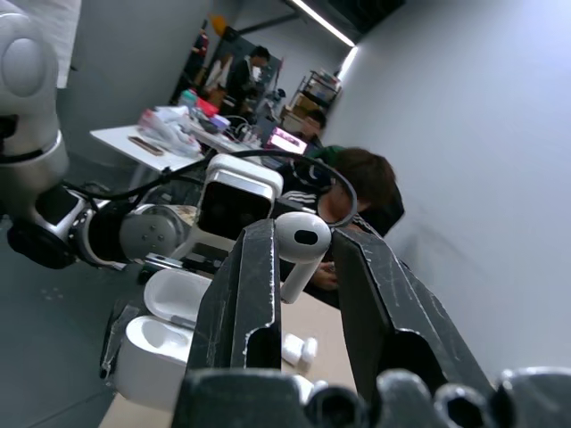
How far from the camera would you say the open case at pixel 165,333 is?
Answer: 13.1 cm.
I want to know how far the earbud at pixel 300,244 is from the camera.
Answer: 10.2 cm.
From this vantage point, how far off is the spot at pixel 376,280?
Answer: 6.8 cm.
